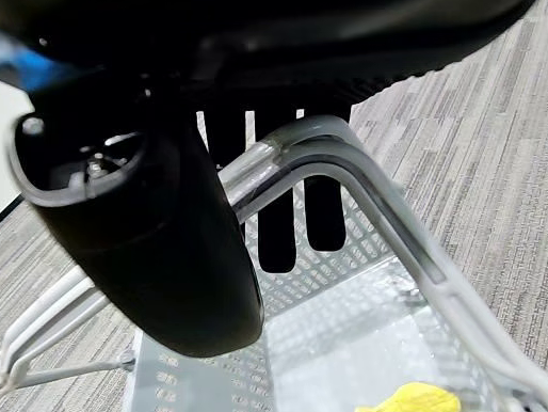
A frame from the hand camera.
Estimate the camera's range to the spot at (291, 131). About 3.6 inches.
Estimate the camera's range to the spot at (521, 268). About 25.3 inches.
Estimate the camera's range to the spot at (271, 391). About 13.7 inches.
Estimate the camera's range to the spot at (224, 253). About 2.6 inches.
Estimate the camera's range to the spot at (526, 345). About 22.1 inches.
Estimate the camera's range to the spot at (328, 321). About 16.2 inches.
